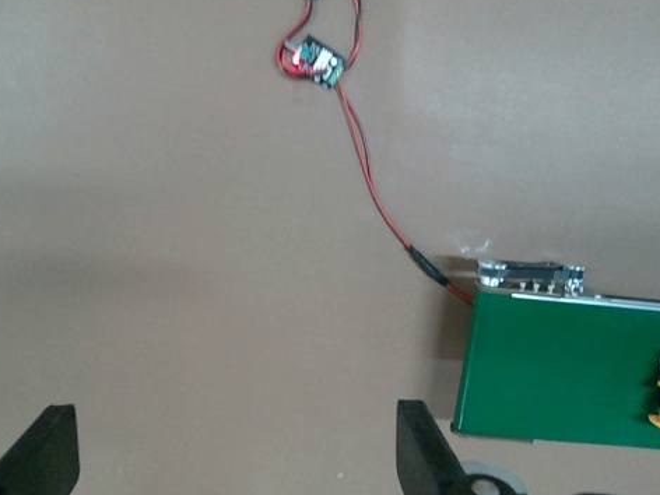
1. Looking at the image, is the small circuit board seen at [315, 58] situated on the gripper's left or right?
right
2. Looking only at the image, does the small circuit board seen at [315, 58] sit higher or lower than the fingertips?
higher
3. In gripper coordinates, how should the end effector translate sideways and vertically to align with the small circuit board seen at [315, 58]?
51 mm to the right; 181 mm up
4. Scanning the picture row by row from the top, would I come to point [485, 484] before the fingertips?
no
